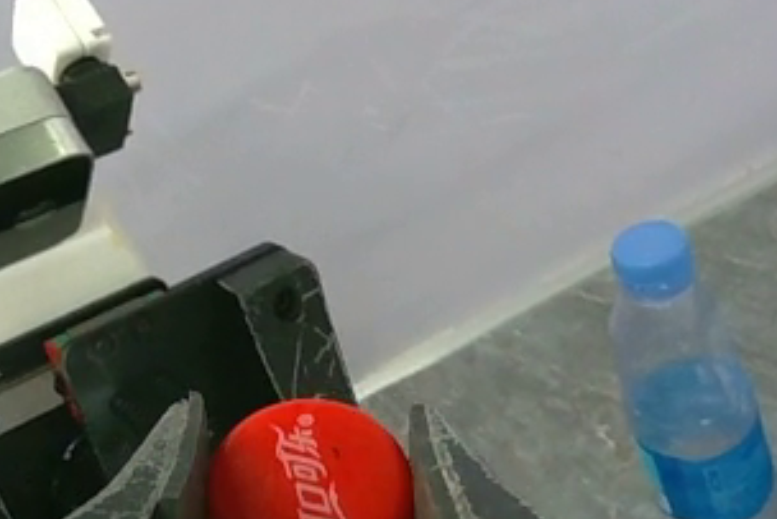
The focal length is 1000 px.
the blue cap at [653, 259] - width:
3.2 cm
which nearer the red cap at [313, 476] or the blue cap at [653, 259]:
The red cap
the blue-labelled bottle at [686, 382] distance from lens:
45.5 cm
